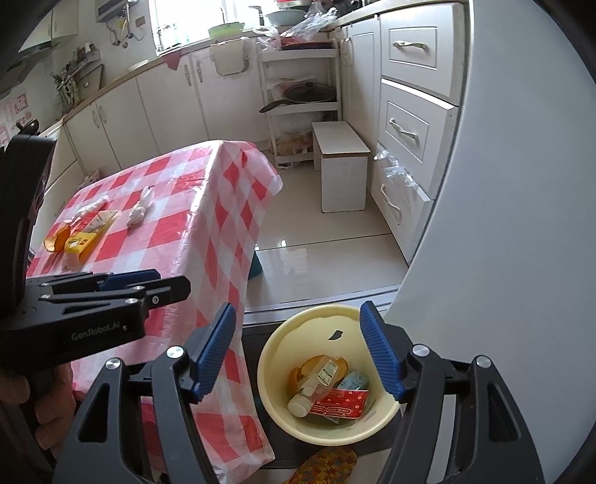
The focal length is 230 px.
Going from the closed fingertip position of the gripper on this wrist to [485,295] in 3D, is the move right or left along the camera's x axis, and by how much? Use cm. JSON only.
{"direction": "right", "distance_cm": 17.9}

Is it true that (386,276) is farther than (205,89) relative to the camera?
No

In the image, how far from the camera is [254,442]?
0.244 m

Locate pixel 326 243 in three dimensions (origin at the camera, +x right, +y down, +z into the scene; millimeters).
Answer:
(97, -22, 791)

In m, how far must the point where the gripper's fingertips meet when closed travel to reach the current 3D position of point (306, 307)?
0.525

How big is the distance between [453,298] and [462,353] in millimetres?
69

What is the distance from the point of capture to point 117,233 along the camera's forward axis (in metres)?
0.261

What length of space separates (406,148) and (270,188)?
1.276 feet

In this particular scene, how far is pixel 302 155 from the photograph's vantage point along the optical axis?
1.100m

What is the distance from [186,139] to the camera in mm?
1177

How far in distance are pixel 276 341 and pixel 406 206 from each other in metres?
0.465

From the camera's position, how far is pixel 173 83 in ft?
2.928

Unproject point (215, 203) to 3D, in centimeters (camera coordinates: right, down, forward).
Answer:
(-12.7, -7.1, 33.2)

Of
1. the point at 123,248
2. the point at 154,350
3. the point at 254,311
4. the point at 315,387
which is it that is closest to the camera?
the point at 154,350

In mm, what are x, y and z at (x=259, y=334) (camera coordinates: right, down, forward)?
(-106, 231, 589)

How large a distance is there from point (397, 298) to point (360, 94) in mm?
750

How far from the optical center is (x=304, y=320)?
354 mm

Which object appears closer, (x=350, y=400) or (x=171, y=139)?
(x=350, y=400)

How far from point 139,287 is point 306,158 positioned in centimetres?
112.3

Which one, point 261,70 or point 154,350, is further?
point 261,70

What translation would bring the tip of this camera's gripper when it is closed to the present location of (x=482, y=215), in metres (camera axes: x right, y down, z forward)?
(0.167, -0.068, 0.029)

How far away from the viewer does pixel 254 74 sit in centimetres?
94.3

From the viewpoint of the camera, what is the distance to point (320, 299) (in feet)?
2.143

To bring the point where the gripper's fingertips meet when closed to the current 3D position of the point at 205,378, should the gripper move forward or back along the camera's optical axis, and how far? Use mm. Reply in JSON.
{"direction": "back", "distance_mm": 63}

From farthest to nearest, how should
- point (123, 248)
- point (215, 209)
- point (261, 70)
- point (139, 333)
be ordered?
point (261, 70) > point (215, 209) > point (123, 248) > point (139, 333)

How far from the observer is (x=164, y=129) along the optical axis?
1088mm

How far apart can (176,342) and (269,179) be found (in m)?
0.538
